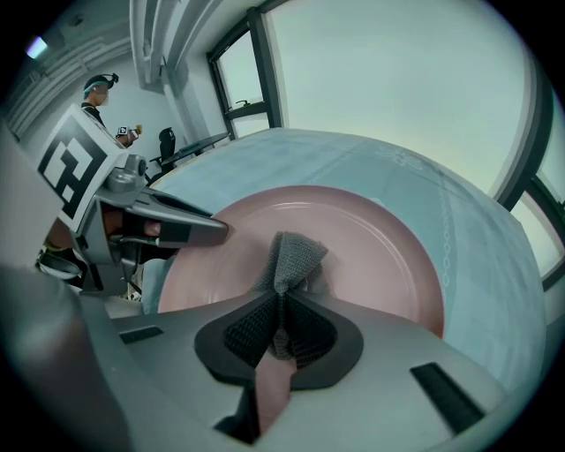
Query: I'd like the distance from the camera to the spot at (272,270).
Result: 0.110 m
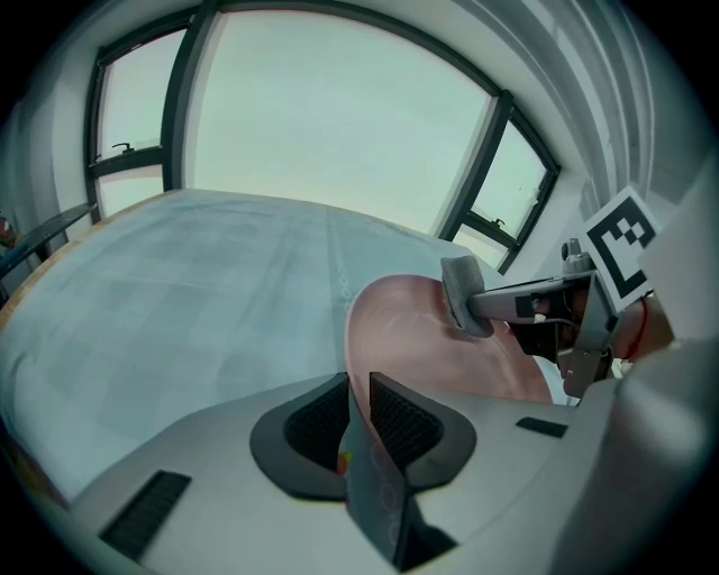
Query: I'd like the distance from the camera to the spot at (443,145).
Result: 0.722 m
